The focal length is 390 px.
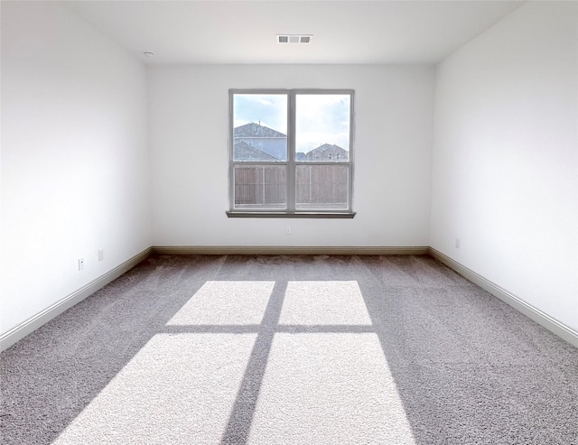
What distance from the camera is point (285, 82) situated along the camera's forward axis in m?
5.17

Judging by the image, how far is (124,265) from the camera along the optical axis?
14.6ft

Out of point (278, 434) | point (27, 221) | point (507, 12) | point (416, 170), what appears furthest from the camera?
point (416, 170)

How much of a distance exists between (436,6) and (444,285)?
260cm

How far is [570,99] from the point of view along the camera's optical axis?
8.82 ft

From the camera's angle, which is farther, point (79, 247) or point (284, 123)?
point (284, 123)

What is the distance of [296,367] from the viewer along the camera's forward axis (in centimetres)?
233

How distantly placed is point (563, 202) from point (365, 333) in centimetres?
170

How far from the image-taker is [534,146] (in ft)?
10.2

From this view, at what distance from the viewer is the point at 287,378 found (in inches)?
87.0

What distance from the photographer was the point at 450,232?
15.4 feet

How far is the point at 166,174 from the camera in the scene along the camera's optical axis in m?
5.29

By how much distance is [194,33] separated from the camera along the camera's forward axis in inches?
153

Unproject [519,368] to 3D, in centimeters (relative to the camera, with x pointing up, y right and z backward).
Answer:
(-88, 138, -232)

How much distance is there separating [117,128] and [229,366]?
3106mm

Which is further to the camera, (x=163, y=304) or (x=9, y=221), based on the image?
(x=163, y=304)

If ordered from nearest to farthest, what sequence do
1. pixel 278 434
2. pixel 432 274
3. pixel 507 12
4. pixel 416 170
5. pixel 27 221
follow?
pixel 278 434 < pixel 27 221 < pixel 507 12 < pixel 432 274 < pixel 416 170

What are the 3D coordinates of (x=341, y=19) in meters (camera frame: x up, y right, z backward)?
(1.84, 0.48, -3.50)

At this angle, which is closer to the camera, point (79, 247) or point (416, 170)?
point (79, 247)

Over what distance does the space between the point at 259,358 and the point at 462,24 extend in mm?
3488

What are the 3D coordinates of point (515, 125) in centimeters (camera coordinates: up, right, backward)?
(85, 196, -336)

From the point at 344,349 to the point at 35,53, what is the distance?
307 centimetres

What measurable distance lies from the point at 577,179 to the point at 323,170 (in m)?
3.13
